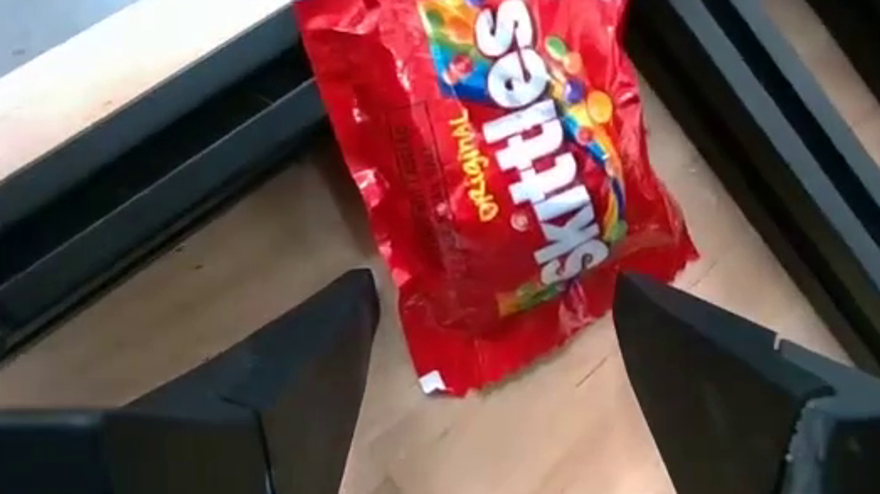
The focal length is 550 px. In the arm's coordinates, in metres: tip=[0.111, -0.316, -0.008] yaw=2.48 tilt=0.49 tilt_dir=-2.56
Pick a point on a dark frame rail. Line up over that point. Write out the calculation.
Dark frame rail: pixel (152, 185)
Spot straight below the gripper: (501, 293)
Error right in the image: about -0.062 m
Error up in the image: about 0.019 m
Image right, in the arm's axes = (cos(yaw), sin(yaw)) = (cos(2.48), sin(2.48)) = (-0.789, 0.614)
Image up, in the arm's axes = (-sin(yaw), cos(yaw)) = (-0.614, -0.789)
Move = error right * image right + error up * image up = -0.062 * (-0.789, 0.614) + 0.019 * (-0.614, -0.789) = (0.037, -0.053) m
New position = tip + move = (0.111, -0.316) + (0.037, -0.053) = (0.148, -0.369) m
Distance to move = sqrt(0.037^2 + (-0.053)^2) = 0.065 m
Lined up to begin with (within 0.02 m)? 0.065 >= 0.02, so no
